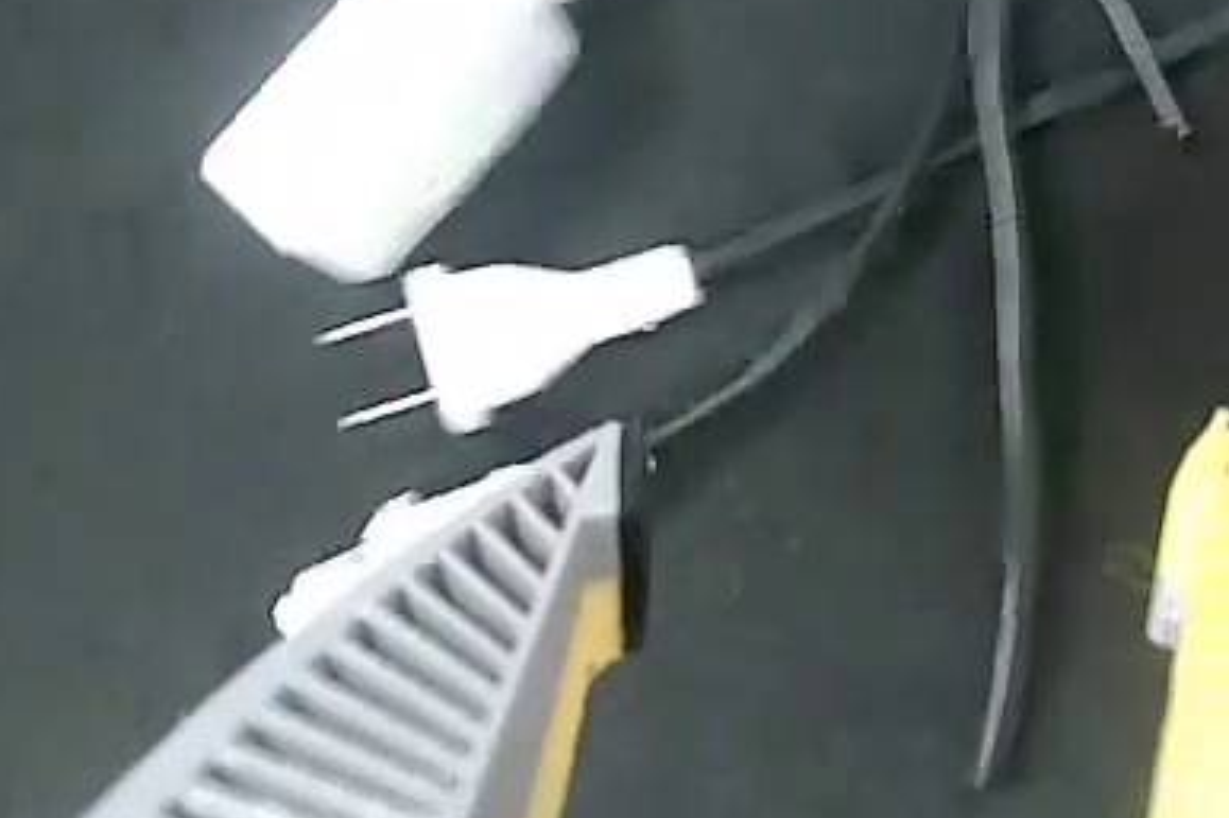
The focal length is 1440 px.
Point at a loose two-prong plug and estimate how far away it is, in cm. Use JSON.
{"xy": [520, 342], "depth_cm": 20.4}
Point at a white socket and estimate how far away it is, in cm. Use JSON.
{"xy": [393, 93], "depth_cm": 19.7}
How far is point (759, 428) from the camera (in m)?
0.21
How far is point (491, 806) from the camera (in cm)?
9.0
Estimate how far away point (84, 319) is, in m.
0.23
